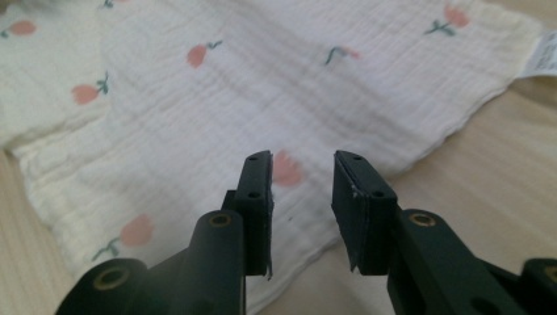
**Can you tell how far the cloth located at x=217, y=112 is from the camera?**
Roughly 154 mm from the viewpoint.

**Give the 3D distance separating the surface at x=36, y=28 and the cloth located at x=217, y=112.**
roughly 173 mm

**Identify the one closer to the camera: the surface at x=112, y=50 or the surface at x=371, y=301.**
The surface at x=371, y=301.

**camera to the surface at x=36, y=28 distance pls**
The depth is 211 mm.

